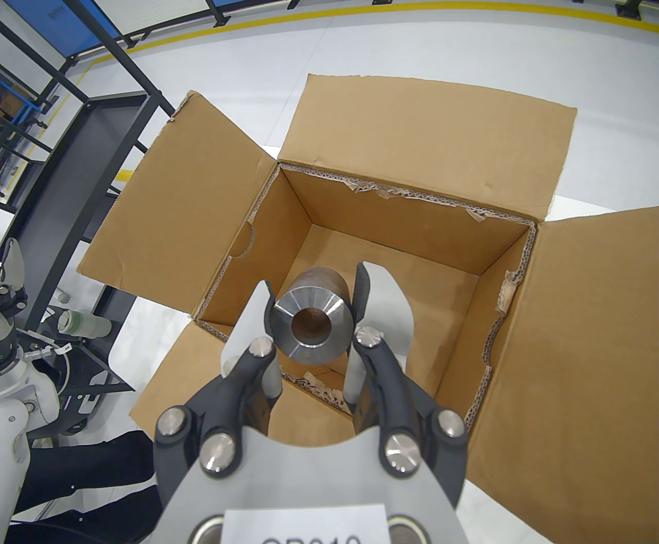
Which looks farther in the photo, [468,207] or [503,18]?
[503,18]

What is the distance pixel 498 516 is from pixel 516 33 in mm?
2181

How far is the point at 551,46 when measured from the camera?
3.892 ft

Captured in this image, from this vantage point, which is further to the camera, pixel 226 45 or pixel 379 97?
pixel 226 45

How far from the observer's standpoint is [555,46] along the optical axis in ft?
3.873

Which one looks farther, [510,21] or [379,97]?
[510,21]

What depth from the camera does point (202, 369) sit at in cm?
26.4

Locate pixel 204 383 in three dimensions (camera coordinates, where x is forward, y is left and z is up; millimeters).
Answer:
(258, 118, -114)

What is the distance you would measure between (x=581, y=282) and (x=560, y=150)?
13.4 cm

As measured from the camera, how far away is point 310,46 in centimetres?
168.7

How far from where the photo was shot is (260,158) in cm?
32.2

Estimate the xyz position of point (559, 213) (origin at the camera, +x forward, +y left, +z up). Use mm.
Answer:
(357, -368, 92)

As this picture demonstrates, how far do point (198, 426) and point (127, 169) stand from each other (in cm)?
223.3

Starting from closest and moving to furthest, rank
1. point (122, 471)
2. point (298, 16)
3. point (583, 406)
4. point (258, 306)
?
point (258, 306) → point (583, 406) → point (122, 471) → point (298, 16)

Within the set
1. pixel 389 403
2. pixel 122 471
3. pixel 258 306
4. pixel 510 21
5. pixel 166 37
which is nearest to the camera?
pixel 389 403

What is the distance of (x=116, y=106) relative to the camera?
656mm

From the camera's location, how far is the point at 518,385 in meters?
0.185

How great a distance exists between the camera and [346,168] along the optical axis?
0.964ft

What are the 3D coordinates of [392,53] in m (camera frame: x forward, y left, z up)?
(1.463, -0.453, 1.372)

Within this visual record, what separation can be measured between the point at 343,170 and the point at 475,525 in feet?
1.519

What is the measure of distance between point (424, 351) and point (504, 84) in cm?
160.6

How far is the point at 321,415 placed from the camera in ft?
0.726

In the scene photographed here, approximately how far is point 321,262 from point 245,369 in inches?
14.21
